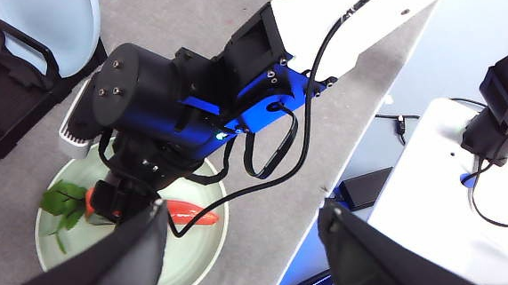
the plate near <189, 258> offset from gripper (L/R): Left 6 cm.
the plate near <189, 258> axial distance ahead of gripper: 25 cm.
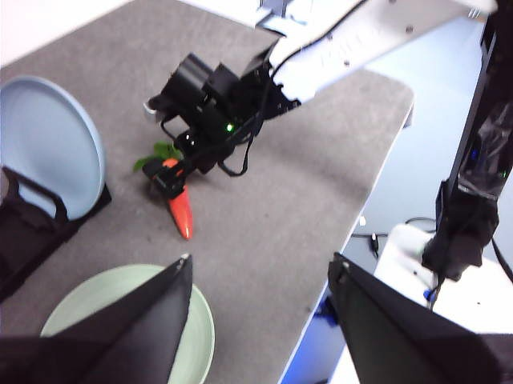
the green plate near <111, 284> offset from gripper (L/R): Left 20 cm.
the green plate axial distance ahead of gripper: 29 cm.
